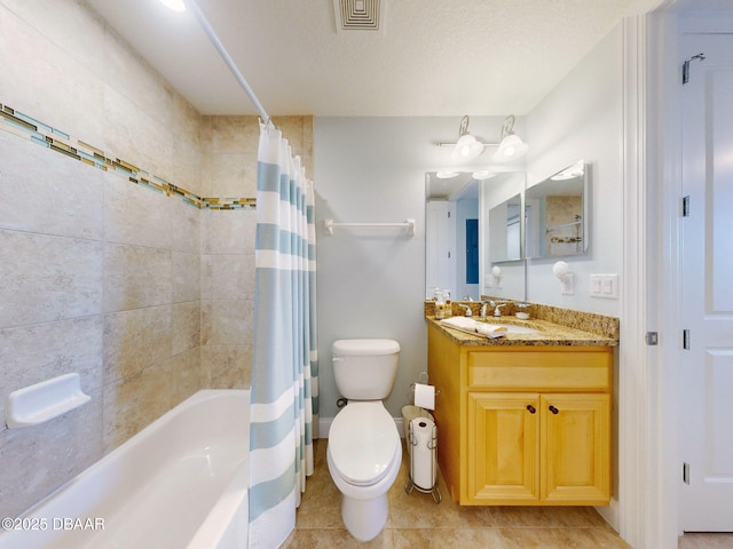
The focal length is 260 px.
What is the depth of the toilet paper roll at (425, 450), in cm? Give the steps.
Edge pixels: (423, 417), (423, 491)
Physical span ≈ 38.8 cm
Span in the image = 491 − 417 = 74 px
Distance from the camera = focal length × physical span / span in the image = 260 × 38.8 / 74 = 136.3 cm
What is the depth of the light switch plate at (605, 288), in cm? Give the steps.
Edge pixels: (589, 286), (618, 286)
Physical span ≈ 13.7 cm
Span in the image = 618 − 589 = 29 px
Distance from the camera = focal length × physical span / span in the image = 260 × 13.7 / 29 = 122.8 cm
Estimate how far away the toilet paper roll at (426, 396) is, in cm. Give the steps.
Edge pixels: (424, 384), (424, 409)
Physical span ≈ 13.6 cm
Span in the image = 409 − 384 = 25 px
Distance from the camera = focal length × physical span / span in the image = 260 × 13.6 / 25 = 141.4 cm
